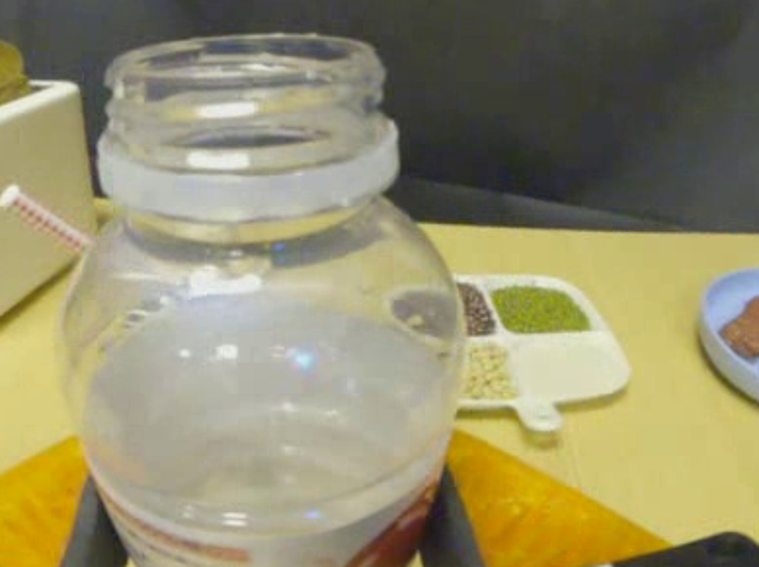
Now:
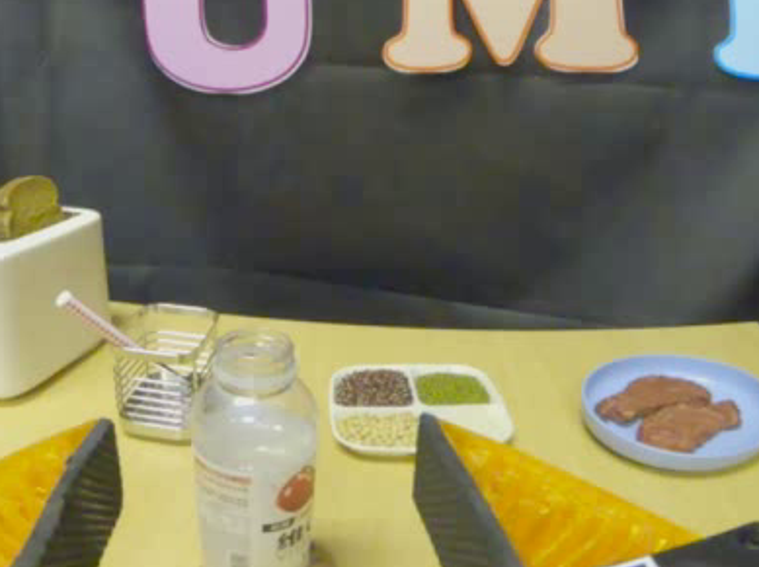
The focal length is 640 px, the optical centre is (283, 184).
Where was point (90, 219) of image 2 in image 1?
[64, 92]
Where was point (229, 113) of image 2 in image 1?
out of view
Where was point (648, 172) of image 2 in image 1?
[733, 53]
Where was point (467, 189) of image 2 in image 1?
[527, 63]
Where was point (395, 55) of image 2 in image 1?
out of view
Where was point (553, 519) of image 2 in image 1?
on the gripper
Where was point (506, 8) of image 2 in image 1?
out of view
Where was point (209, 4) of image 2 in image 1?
out of view
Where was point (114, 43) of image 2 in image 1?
out of view
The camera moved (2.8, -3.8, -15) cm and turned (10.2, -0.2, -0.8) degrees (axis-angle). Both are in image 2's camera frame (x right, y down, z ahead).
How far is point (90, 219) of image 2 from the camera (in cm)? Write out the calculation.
Match in image 1: (64, 92)
Lens distortion: too large to triangulate
Depth by eye: about 64.7 cm
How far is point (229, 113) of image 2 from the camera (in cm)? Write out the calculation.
Match in image 1: out of view, so can't triangulate
Depth by eye: about 91.3 cm
